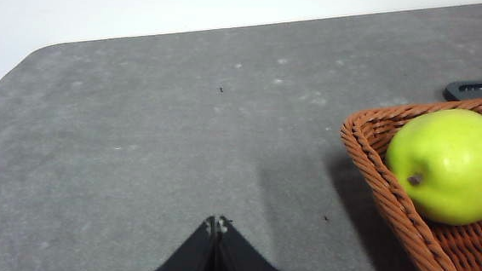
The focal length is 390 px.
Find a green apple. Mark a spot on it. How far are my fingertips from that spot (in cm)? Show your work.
Where the fingertips would meet: pixel (215, 229), depth ≈ 13.3 cm
Green apple: pixel (439, 164), depth ≈ 22.3 cm
Ahead = object depth - fingertip depth = 22.3 - 13.3 = 9.0 cm
Right of the fingertips ≈ 12.9 cm
Down from the fingertips ≈ -1.9 cm
Total distance = √(ahead² + right² + down²) = √(9.0² + 12.9² + (-1.9)²) = 15.8 cm
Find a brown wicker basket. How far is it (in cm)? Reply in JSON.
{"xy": [379, 168], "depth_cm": 23.4}
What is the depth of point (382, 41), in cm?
60.0
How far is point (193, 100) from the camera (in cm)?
48.7
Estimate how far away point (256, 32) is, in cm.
69.3
